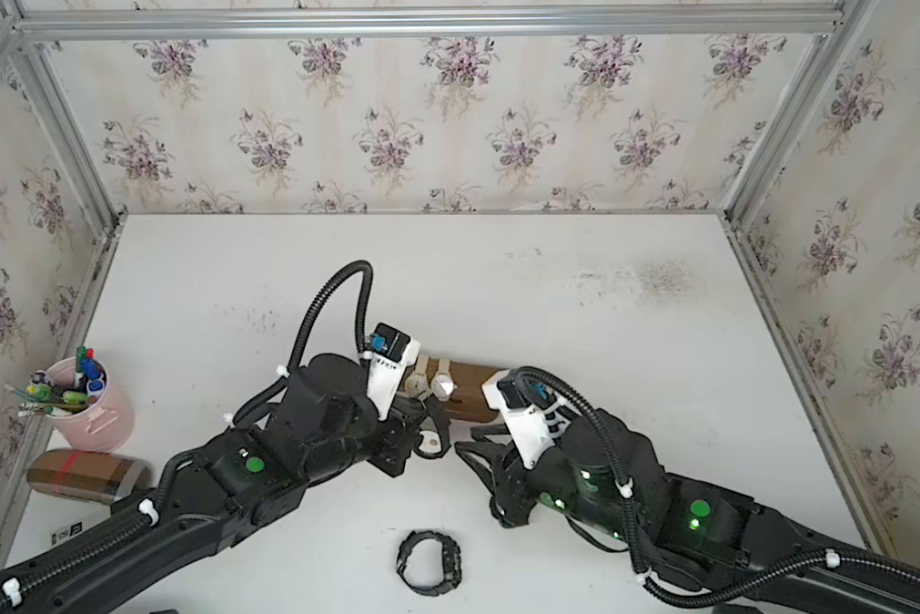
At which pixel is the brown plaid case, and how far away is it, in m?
(77, 475), 0.871 m
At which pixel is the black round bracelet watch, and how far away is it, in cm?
(452, 555), 79.8 cm
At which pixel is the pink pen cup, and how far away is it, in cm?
(91, 413), 84.7 cm
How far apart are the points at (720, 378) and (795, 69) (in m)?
0.499
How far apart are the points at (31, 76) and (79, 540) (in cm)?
78.0
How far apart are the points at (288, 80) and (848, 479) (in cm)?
102.0
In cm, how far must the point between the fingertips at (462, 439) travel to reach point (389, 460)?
9.6
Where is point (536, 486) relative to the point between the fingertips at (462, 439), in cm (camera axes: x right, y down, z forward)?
6.2, 2.3, -9.4
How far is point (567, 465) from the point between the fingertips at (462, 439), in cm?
13.5
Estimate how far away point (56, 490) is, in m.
0.853
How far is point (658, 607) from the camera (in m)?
0.809
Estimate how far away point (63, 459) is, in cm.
88.6
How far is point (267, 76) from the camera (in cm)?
105.0
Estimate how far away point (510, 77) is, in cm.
107.3
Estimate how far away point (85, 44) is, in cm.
99.2
